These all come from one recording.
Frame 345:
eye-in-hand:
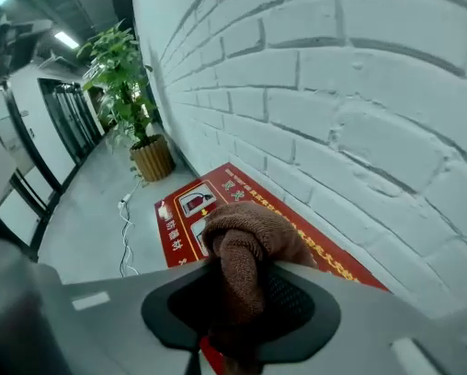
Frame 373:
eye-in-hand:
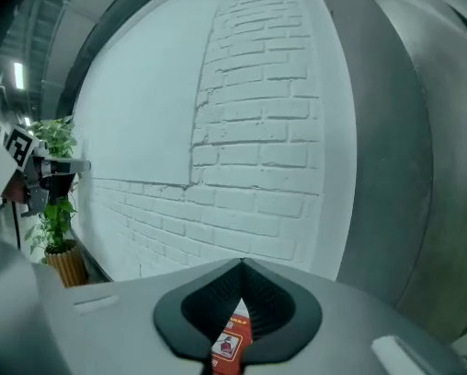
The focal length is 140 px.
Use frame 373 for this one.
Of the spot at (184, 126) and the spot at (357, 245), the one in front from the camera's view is the spot at (357, 245).
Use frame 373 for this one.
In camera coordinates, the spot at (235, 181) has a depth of 16 inches.
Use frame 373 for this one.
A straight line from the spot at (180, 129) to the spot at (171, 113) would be 3 inches long.
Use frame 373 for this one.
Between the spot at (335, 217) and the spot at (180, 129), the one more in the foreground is the spot at (335, 217).
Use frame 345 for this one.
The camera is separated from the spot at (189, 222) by 8 inches.
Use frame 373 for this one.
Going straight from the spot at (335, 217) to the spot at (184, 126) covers 21 inches.
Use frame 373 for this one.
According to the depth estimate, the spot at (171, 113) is 18 inches from the camera.
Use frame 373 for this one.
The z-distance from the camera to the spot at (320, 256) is 13 inches.
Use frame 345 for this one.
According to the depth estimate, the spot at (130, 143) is 47 inches from the camera.
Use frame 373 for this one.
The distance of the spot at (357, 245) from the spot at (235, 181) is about 15 inches.
